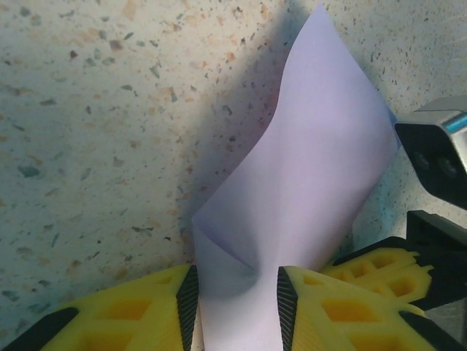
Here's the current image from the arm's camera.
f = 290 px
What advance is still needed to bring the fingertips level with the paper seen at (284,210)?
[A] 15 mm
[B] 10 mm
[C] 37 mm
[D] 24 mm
[C] 37 mm
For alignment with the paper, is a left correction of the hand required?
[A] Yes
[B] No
[B] No
